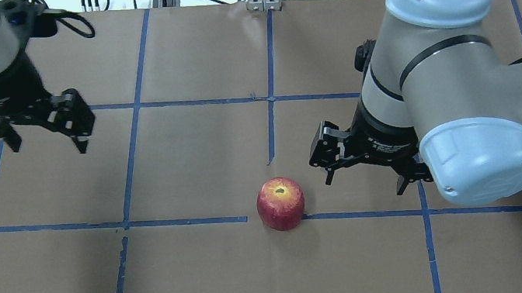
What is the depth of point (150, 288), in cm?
84.4
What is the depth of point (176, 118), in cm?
98.2
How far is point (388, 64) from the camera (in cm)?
46.7
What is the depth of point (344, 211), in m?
0.88
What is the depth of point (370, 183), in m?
0.90
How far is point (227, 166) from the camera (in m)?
0.93
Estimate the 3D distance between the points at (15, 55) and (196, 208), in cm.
39.9
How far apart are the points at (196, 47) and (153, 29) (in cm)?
10.3
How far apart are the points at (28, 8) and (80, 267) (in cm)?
40.7
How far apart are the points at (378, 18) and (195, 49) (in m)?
0.36
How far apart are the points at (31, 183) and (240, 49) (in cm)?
45.5
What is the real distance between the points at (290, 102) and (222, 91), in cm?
12.6
